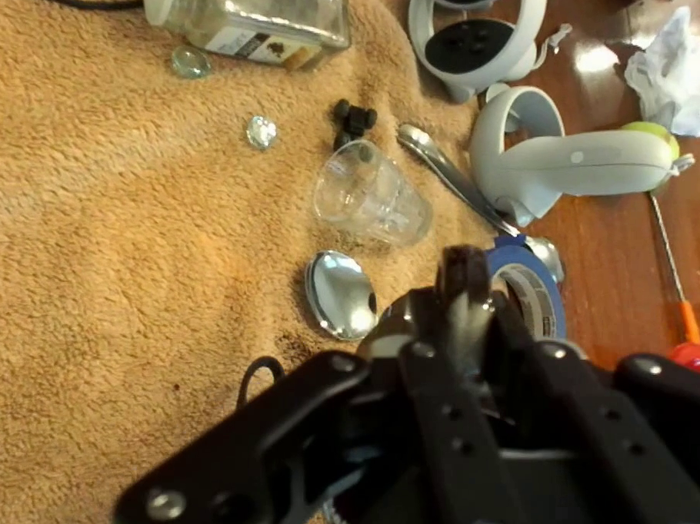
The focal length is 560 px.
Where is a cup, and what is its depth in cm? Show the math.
Location: (368, 200)
Endpoints: (326, 163), (415, 242)
Size in pixels = √((415 - 326)² + (242 - 163)²) = 119 px
Real size ≈ 7.2 cm
Distance from the camera = focal length × real size / size in pixels = 560 × 7.2 / 119 = 33.9 cm
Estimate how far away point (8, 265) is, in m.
0.241
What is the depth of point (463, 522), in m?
0.072
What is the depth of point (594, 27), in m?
0.544
